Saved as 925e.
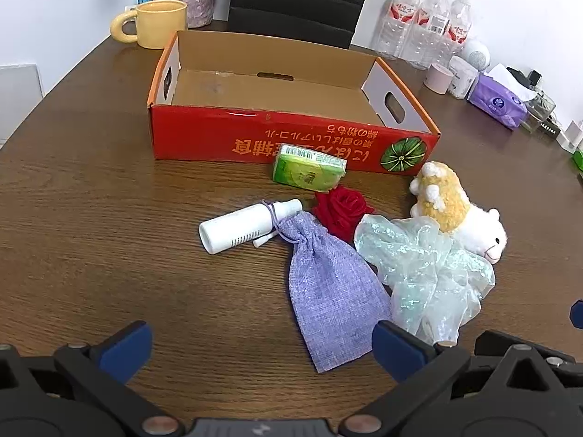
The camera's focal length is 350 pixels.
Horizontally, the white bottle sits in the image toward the right.
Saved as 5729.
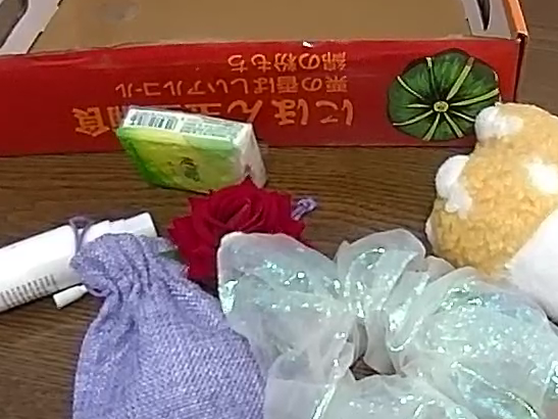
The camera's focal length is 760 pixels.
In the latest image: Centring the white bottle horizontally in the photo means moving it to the right.
